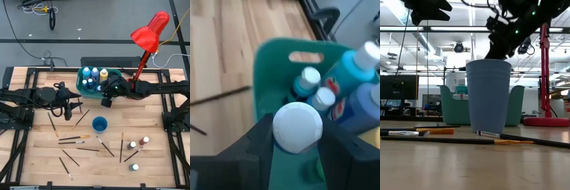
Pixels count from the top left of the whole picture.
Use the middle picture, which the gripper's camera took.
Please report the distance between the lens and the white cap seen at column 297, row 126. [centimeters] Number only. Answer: 9.0
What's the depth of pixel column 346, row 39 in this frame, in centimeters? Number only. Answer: 202.3
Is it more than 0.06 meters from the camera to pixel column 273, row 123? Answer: Yes.
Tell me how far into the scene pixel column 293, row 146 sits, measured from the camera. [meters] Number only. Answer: 0.089
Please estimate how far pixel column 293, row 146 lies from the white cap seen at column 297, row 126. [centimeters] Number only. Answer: 1.0
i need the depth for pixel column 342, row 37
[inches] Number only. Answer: 79.6
